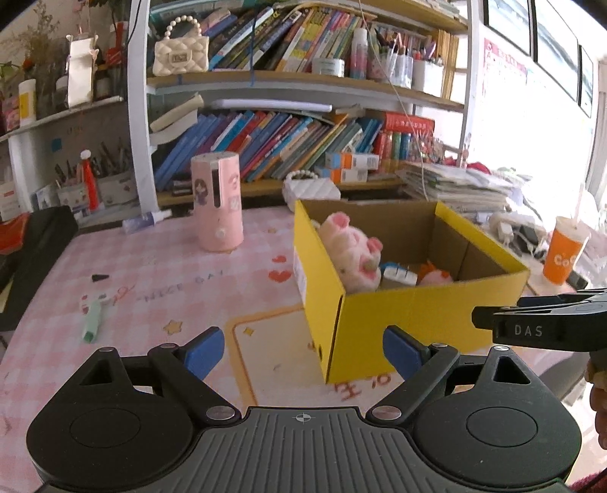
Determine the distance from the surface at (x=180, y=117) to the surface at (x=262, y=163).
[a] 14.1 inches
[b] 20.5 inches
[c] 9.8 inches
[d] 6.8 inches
c

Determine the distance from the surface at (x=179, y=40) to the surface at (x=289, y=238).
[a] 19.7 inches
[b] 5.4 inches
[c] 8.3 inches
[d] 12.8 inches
a

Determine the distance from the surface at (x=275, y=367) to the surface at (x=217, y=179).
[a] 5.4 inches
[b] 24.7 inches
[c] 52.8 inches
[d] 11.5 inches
d

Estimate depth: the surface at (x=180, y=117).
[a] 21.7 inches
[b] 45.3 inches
a

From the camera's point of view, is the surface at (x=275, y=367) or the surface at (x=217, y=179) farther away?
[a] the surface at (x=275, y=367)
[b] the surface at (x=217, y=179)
b

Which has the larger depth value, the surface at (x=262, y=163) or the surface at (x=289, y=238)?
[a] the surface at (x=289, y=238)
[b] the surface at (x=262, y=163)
b

